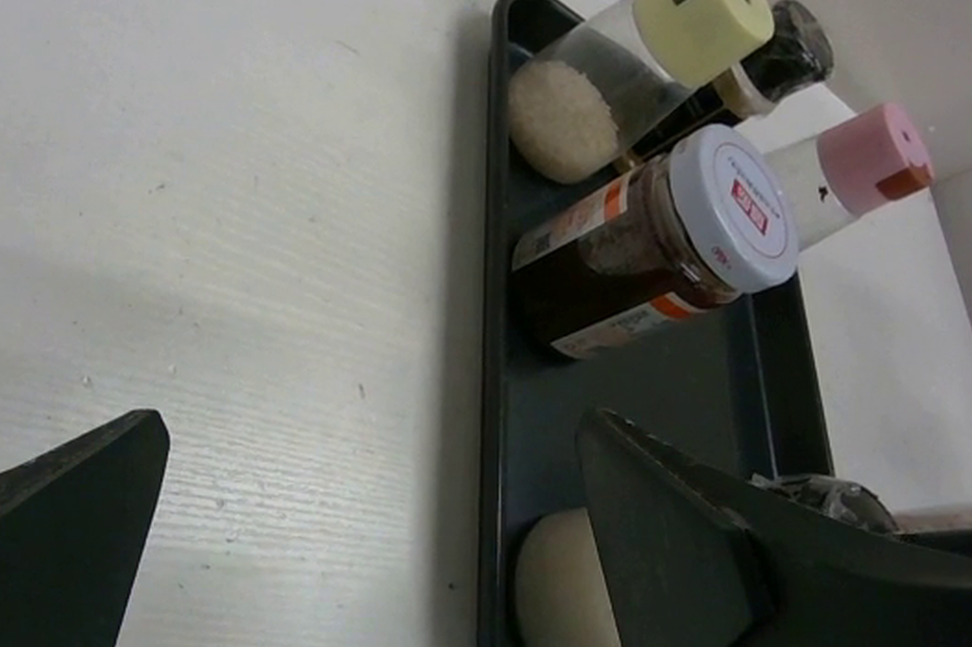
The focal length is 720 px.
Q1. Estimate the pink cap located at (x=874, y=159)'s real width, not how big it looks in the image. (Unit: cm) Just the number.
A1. 4.9

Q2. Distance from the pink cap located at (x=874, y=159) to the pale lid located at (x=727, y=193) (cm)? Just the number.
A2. 16.2

